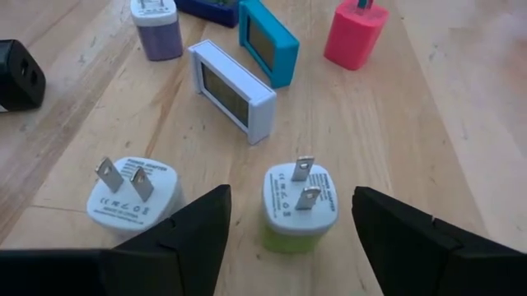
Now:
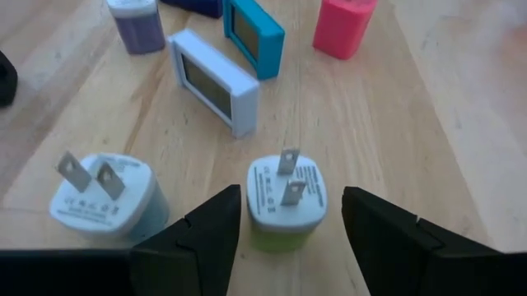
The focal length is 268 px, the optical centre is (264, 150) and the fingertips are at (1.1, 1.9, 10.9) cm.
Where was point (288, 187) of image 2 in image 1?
[303, 194]
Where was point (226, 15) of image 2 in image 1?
[242, 25]
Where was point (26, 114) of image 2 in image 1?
[54, 116]
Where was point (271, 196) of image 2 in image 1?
[286, 201]
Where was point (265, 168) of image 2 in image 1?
[280, 174]
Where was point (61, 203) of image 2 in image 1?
[97, 203]
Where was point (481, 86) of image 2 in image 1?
[486, 97]
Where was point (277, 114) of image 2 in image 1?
[289, 121]
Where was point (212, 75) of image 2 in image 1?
[230, 84]
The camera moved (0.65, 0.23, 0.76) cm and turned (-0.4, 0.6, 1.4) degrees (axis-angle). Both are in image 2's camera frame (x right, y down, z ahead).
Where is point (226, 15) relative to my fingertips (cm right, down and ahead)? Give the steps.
Match in image 1: (242, 25)
Lens distortion: small
Corrected for the turn = (242, 25) rotated by (0.4, -0.6, -1.4) degrees = (236, 23)
Parallax in x = 236 - 226 = 10 px
Pixels from centre = 236 - 264 = -28 px
Depth = (focal length × move right - pixels from centre × move ahead) / parallax = (268 × 0.65 - (-28) × 0.76) / 10 = (174.2 - (-21.28)) / 10 = 195.48 / 10 = 19.5 cm
Right of the camera ≈ -2.7 cm
Down from the camera ≈ -10.0 cm
Offset = (right, down, depth) - fingertips = (-2.7, -10.0, 19.5) - (1.1, 1.9, 10.9) = (-3.8, -11.9, 8.6) cm
Between the fingers? no
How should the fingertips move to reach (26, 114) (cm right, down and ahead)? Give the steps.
Match in image 1: (54, 116)
Lens distortion: small
Corrected for the turn = (54, 116) rotated by (0.4, -0.6, -1.4) degrees = (48, 119)
Parallax in x = 48 - 26 = 22 px
Pixels from centre = 48 - 264 = -216 px
Depth = (focal length × move right - pixels from centre × move ahead) / parallax = (268 × 0.65 - (-216) × 0.76) / 22 = (174.2 - (-164.16)) / 22 = 338.36 / 22 = 15.4 cm
Right of the camera = (x - centre x) × depth / focal length = (26 - 264) × 15.4 / 268 = -13.7 cm
Down from the camera = (y - centre y) × depth / focal length = (114 - 150) × 15.4 / 268 = -2.1 cm
Offset = (right, down, depth) - fingertips = (-13.7, -2.1, 15.4) - (1.1, 1.9, 10.9) = (-14.8, -4.0, 4.5) cm
Between the fingers? no
